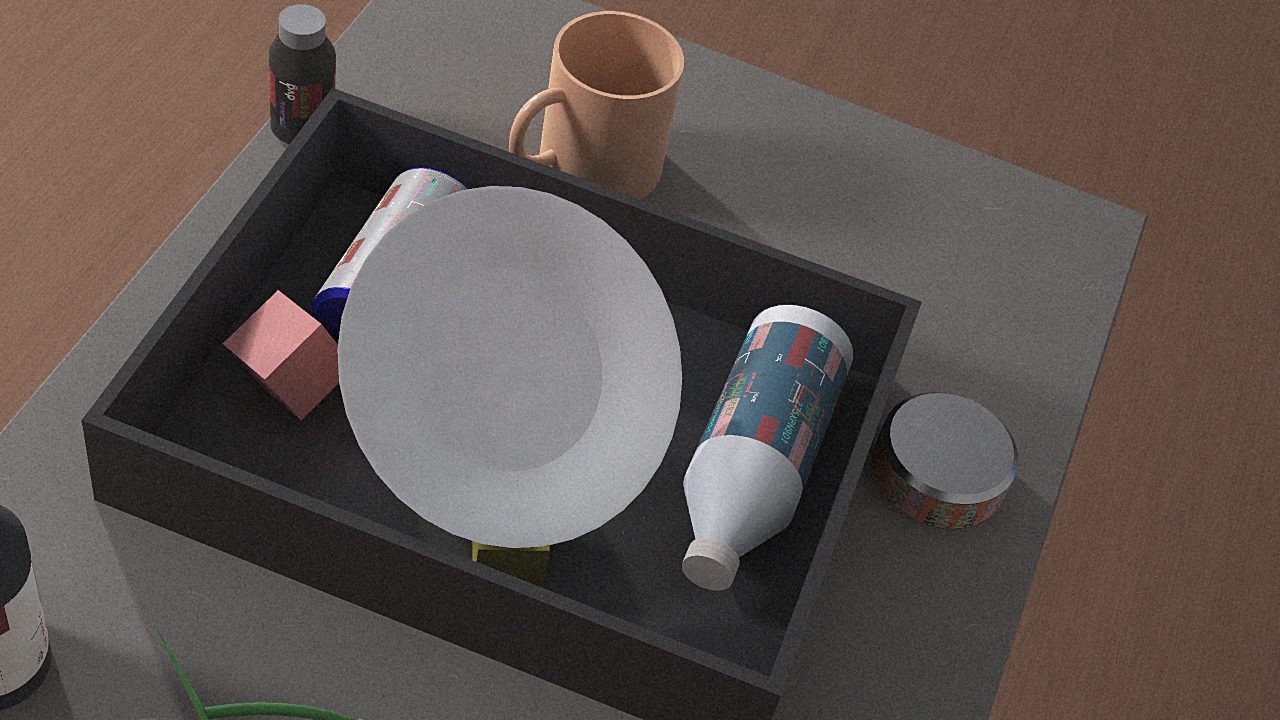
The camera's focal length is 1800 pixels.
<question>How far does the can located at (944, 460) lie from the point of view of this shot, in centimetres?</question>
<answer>108.3</answer>
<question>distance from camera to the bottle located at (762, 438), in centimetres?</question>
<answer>102.9</answer>
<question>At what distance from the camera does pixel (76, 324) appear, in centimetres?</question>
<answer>214.1</answer>
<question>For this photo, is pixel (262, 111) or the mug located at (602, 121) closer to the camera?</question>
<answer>mug located at (602, 121)</answer>
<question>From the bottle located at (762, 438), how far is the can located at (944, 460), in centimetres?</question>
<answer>12.6</answer>
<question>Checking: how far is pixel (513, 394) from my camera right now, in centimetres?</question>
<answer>101.7</answer>
